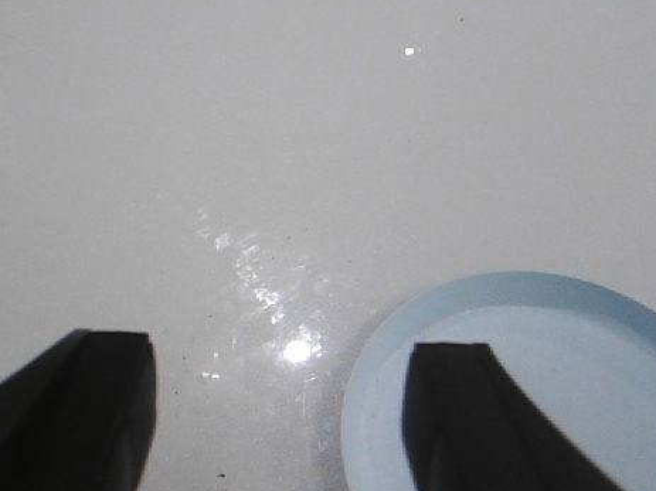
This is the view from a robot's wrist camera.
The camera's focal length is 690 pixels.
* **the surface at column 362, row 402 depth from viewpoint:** 36 centimeters
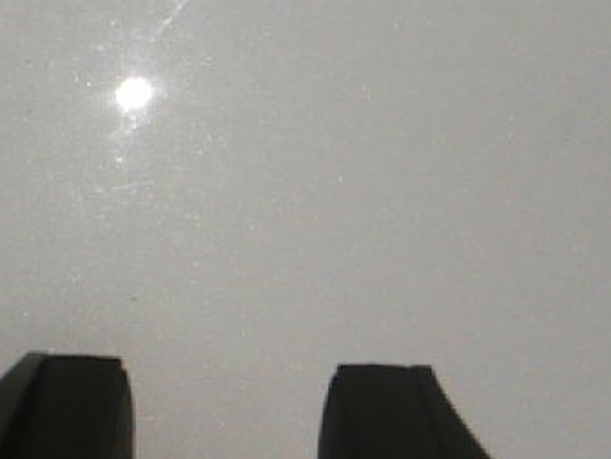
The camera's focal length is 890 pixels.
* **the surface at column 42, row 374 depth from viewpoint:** 11 centimeters
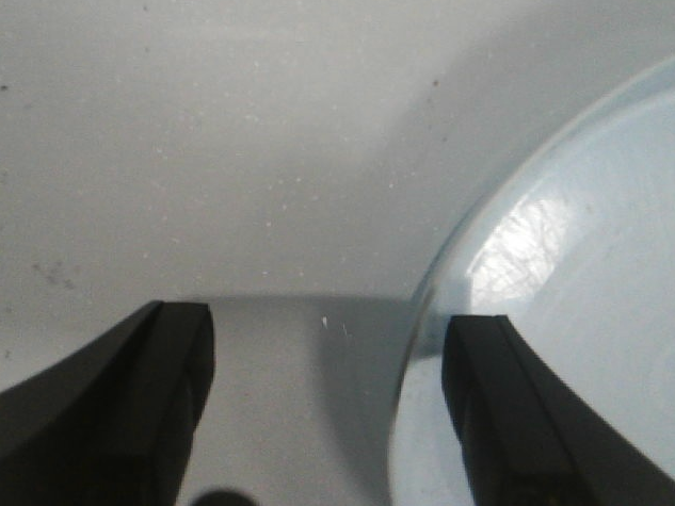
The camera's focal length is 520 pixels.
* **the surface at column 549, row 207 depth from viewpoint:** 13 centimeters
